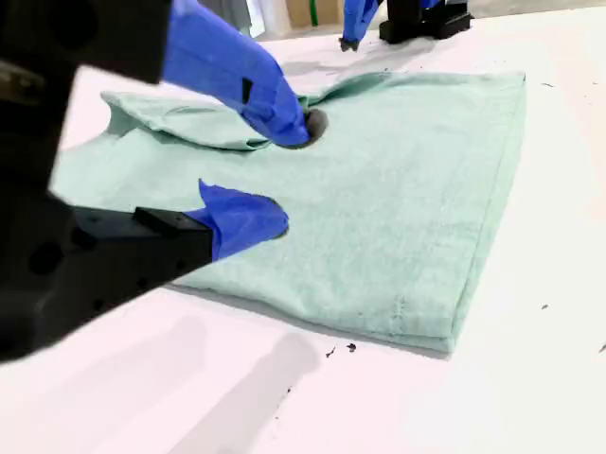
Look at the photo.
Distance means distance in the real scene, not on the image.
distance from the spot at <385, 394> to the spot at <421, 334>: 3.7 cm.
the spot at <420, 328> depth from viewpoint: 19.7 cm.
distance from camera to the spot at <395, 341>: 20.0 cm.
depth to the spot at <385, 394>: 18.1 cm.
